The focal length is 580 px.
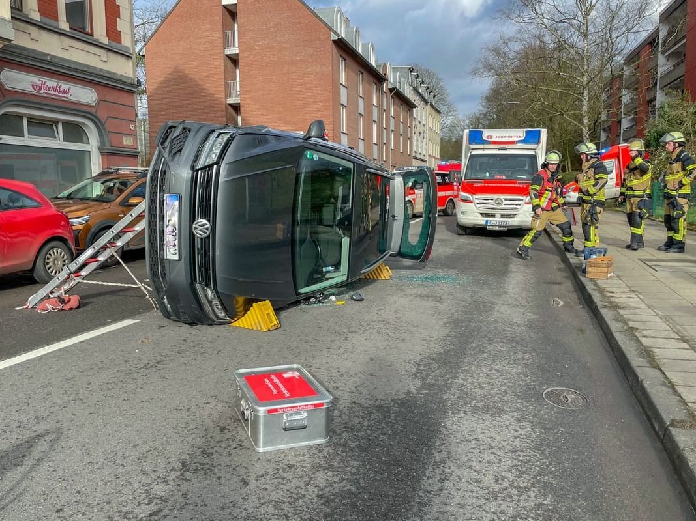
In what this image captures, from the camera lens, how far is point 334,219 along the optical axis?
270 inches

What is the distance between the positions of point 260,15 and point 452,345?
3328cm

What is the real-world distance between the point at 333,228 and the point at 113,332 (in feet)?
8.88

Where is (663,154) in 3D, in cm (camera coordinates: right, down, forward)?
(1277, -429, 2362)

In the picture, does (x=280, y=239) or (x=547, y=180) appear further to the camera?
(x=547, y=180)

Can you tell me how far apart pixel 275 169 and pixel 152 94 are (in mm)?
34761

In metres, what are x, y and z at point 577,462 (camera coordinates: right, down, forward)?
(1.34, 1.18, 3.39)

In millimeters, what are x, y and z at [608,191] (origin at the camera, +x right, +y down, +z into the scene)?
(10838, -2896, 24258)

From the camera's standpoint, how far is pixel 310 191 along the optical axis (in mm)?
6207

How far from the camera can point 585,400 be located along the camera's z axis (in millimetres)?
4334

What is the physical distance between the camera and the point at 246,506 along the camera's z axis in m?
2.83

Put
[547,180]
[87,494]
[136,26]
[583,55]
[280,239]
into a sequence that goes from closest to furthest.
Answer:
[87,494] → [280,239] → [547,180] → [583,55] → [136,26]

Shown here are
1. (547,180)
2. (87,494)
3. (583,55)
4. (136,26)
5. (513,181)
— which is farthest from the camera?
(136,26)

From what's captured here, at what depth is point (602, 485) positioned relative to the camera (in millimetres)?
3144

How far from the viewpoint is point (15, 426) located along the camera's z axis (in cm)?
362

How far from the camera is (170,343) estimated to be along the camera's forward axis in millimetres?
5534

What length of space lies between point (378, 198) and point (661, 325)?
3923mm

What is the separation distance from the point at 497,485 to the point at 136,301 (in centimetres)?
566

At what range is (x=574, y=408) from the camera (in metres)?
4.19

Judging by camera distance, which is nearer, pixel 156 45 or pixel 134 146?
pixel 134 146

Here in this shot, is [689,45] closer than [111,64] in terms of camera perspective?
No

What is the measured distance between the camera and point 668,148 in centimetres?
1108

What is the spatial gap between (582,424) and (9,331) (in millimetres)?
5527
